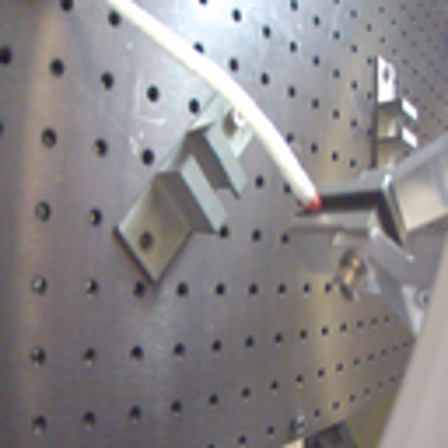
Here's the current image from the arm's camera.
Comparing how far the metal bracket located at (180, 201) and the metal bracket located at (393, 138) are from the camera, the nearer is the metal bracket located at (180, 201).
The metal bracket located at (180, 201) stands 3 cm high.
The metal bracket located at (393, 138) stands 3 cm high.
